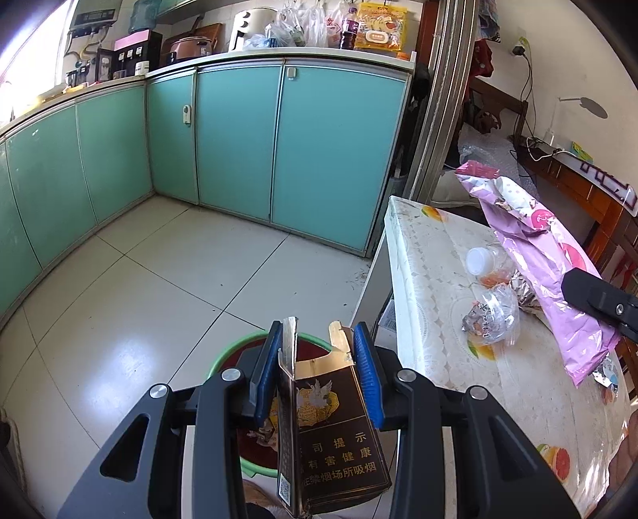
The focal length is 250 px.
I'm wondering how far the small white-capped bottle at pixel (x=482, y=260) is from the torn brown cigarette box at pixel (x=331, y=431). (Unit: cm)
The distance is about 23.5 centimetres.
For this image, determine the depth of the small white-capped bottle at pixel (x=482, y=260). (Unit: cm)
Estimated at 22.4 centimetres.
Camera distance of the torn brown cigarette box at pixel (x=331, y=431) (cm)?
Depth: 8.0 centimetres.
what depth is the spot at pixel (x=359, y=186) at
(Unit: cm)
Close to 80.5 centimetres.
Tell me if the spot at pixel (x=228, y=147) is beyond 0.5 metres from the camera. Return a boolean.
true
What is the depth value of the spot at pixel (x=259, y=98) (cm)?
I'd estimate 70.5 centimetres.
